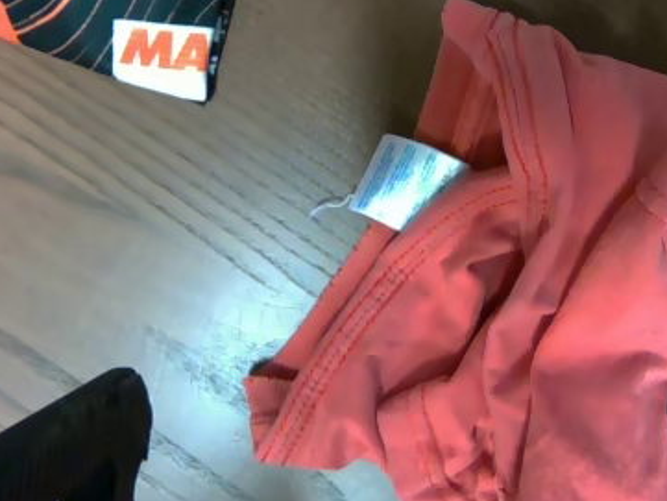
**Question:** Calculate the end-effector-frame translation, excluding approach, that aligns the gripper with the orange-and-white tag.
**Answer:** 8.2 cm left and 2.4 cm up should do it.

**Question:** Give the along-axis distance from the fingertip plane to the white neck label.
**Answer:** Around 12.0 cm forward.

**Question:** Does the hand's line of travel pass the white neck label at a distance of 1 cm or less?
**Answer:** Nope.

